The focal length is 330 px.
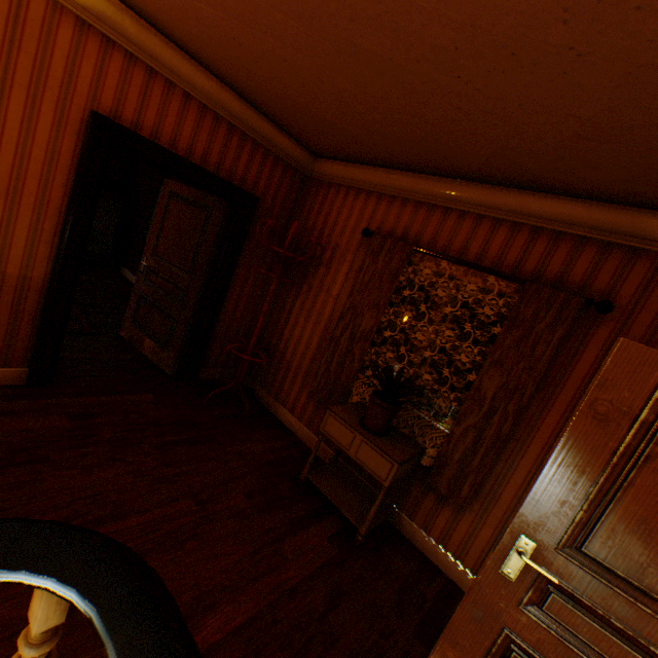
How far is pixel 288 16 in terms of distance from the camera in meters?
1.81

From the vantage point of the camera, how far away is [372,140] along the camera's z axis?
295 cm

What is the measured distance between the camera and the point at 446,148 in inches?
100.0

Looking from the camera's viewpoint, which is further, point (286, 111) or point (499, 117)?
point (286, 111)

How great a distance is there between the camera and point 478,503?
2756 millimetres

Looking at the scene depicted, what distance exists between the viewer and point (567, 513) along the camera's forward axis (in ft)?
5.12

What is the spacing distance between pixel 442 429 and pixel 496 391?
619 inches

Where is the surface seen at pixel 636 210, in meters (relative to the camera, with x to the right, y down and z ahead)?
(2.09, -0.81, 2.23)

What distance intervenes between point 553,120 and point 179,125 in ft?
9.76

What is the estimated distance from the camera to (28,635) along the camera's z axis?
753 millimetres

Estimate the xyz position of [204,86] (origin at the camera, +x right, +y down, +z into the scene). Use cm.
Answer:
(-113, -220, 299)

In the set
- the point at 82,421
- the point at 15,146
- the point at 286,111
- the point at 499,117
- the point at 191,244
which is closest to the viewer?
the point at 499,117

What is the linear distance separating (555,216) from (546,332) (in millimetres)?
921

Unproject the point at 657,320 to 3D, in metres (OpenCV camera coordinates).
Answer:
(2.21, -0.06, 2.21)

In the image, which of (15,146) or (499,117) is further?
(15,146)

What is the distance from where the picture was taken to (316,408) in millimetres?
3891

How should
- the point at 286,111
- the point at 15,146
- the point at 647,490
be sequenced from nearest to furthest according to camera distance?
the point at 647,490 → the point at 15,146 → the point at 286,111

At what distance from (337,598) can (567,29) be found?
3253 mm

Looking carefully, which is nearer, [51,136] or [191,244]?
[51,136]

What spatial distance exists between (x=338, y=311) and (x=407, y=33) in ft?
8.41

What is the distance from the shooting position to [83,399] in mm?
3127

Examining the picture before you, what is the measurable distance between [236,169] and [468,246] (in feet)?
8.34

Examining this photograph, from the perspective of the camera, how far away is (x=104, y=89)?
2578 mm
